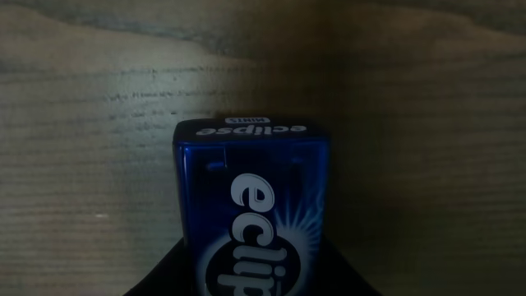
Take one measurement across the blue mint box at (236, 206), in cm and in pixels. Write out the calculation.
True span ~ 3.6 cm
Edges: (181, 206), (323, 206)
Apparent span = 323 - 181 = 142 px
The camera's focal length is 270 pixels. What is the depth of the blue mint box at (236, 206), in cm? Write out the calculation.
Depth = focal length * true span / apparent span = 270 * 3.6 / 142 = 6.8 cm
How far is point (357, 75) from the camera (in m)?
0.089
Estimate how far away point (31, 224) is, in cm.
10.0
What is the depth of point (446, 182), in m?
0.098
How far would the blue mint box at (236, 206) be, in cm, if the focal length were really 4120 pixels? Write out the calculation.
Depth = focal length * true span / apparent span = 4120 * 3.6 / 142 = 104.5 cm
